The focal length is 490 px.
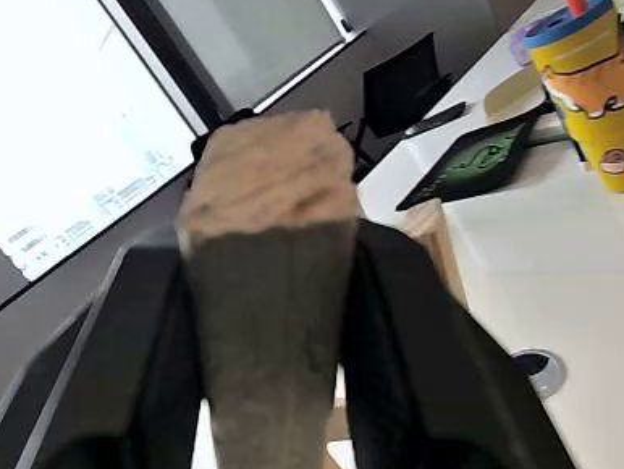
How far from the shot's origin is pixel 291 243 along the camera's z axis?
68 millimetres

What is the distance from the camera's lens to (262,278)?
71mm

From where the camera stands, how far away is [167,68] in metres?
2.06

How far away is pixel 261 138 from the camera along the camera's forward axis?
88 mm

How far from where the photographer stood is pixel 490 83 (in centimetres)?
123.0

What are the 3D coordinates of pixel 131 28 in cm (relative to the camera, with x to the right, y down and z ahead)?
(-76.8, -88.0, 199.4)

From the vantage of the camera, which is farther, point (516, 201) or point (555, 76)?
point (516, 201)

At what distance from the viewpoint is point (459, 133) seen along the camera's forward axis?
3.523 feet

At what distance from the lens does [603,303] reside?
0.47 meters

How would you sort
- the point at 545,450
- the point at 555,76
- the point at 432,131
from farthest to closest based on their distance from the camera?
the point at 432,131 > the point at 555,76 > the point at 545,450

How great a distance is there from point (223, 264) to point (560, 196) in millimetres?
665

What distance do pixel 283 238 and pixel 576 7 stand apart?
560 mm

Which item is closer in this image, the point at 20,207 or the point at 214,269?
the point at 214,269

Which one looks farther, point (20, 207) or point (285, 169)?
point (20, 207)

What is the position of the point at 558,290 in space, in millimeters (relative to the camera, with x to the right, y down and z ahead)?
(237, 53, 510)

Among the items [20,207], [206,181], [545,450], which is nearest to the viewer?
[545,450]

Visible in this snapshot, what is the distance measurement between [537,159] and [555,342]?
39.8cm

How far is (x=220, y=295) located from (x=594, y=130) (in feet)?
1.92

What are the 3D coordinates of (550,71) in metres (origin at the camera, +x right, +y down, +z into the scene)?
(0.249, -0.172, 0.541)

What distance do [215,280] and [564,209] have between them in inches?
24.84

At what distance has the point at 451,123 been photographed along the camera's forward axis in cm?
115.9

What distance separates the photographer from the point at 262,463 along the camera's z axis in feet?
0.31

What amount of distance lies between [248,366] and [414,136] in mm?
1214
